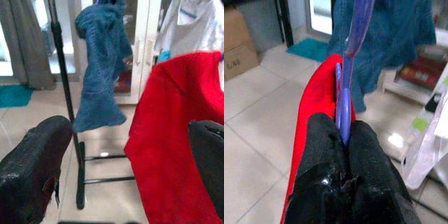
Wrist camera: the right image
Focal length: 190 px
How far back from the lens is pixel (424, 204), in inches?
32.0

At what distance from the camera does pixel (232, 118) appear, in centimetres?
109.5

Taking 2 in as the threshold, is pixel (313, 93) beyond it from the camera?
yes

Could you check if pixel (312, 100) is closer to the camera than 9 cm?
no

